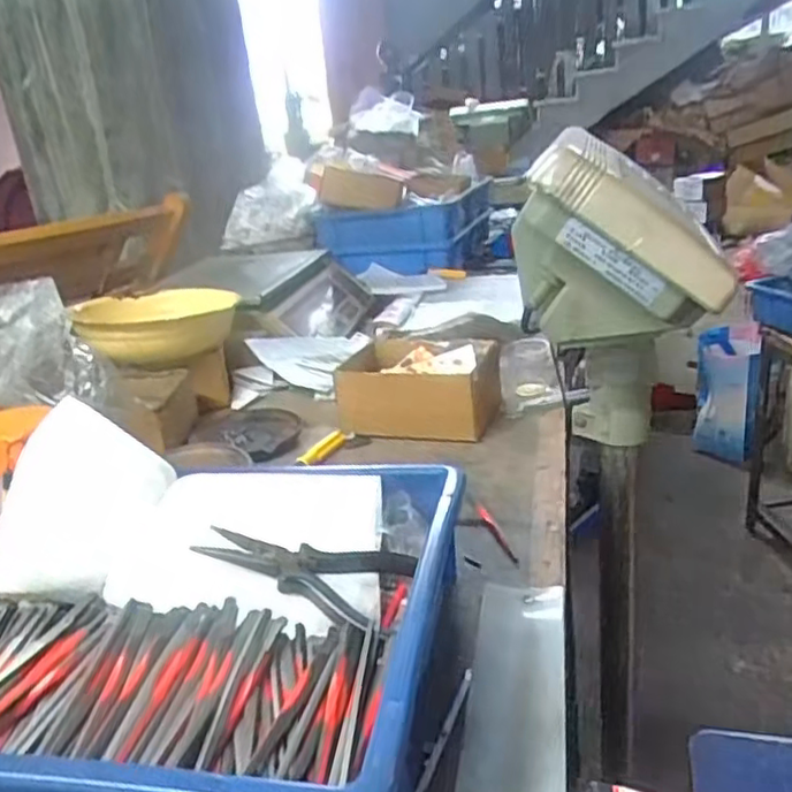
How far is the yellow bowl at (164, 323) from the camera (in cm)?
89.4
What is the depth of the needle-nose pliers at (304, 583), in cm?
48.2
